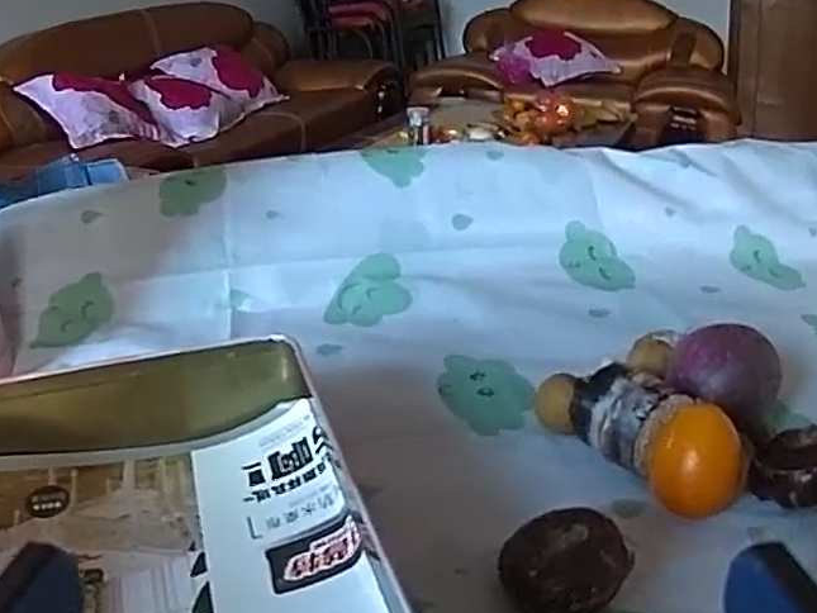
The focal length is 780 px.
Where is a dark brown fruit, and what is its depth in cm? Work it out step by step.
Location: (566, 562)
Endpoints: (508, 594), (624, 536)
Span in pixels = √((624 - 508)² + (594 - 536)²) = 130 px
Real span ≈ 3.9 cm
Distance from the camera = focal length · real span / span in pixels = 780 · 3.9 / 130 = 23.4 cm
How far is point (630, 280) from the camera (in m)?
0.463
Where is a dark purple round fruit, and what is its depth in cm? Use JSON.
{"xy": [722, 362], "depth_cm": 29.1}
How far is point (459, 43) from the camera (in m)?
4.322
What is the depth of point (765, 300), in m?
0.432
